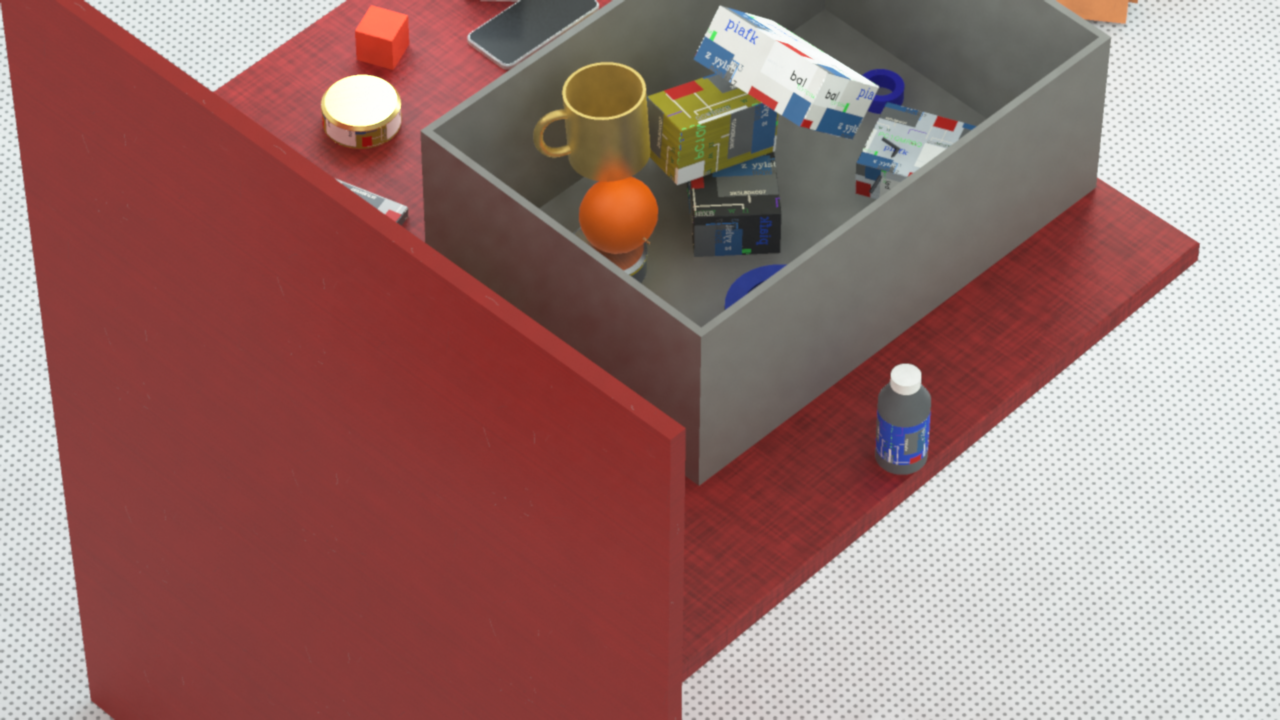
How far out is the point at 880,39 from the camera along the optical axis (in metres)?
5.319

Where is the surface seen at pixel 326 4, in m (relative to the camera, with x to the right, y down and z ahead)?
(-0.423, -0.480, 6.585)

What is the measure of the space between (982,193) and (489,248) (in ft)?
1.673

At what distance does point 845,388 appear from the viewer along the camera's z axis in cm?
498.9

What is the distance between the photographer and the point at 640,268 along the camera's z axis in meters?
5.061

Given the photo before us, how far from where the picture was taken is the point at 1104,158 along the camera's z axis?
6.390 meters

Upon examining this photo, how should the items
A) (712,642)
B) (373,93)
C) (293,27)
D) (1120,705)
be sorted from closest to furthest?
1. (712,642)
2. (373,93)
3. (1120,705)
4. (293,27)

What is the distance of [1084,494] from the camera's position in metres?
5.995

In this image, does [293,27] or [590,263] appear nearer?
[590,263]

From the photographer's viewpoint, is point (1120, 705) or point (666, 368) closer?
point (666, 368)

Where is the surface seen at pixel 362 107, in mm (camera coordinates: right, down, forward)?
(-297, -270, 5215)

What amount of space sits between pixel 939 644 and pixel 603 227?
1030mm

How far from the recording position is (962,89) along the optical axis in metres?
5.255

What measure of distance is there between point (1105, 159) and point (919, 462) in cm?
156.2

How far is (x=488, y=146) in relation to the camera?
502.1 cm

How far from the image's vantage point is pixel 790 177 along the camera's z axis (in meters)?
5.190

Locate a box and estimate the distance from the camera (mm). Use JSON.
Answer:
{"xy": [786, 73], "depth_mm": 4958}

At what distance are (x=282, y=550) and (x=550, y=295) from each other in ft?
1.544
